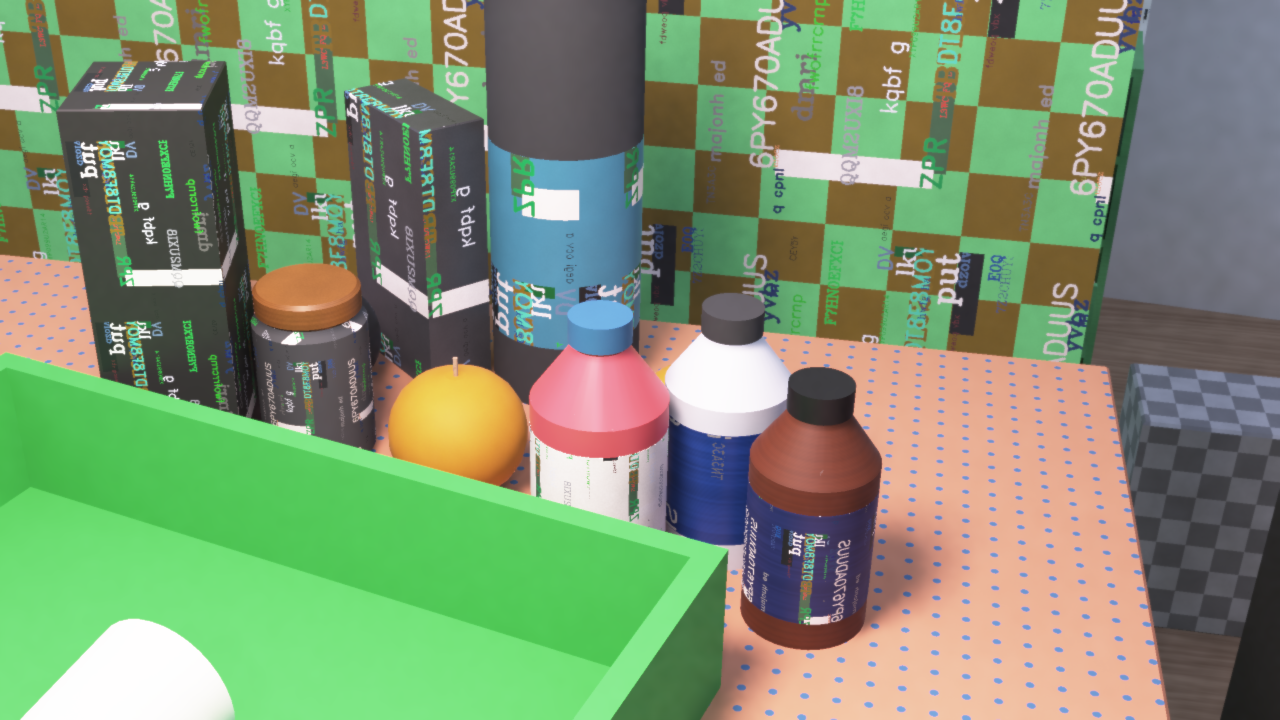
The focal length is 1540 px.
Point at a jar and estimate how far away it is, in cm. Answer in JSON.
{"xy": [314, 353], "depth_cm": 79.6}
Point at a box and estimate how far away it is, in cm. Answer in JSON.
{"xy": [162, 229], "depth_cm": 74.1}
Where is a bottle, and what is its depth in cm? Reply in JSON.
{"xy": [810, 517], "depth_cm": 67.9}
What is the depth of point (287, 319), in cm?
78.9
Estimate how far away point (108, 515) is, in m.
0.793
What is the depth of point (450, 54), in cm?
116.0
